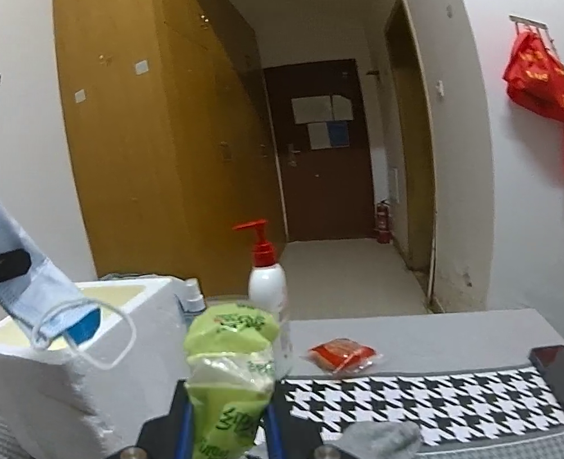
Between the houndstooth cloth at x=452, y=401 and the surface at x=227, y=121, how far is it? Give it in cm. 217.9 cm
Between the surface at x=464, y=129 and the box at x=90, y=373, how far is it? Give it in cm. 164.0 cm
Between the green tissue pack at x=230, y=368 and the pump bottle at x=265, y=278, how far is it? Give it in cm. 28.7 cm
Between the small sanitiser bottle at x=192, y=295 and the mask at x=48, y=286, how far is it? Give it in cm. 26.3 cm
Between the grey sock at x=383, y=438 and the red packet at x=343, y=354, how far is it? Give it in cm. 14.2 cm
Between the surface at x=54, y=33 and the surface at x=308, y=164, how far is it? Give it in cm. 295.1 cm
